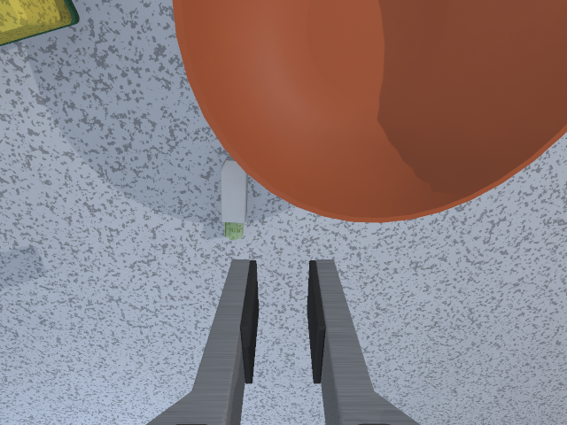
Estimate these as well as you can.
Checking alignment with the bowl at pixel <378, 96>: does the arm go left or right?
Right.

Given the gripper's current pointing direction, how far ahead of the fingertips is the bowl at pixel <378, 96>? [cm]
9.8 centimetres.

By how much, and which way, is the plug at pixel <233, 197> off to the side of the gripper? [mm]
Left: 30 millimetres.

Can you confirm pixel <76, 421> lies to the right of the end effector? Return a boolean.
False

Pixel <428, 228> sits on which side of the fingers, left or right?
Right.

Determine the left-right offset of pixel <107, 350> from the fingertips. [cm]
Left: 16.3 centimetres.

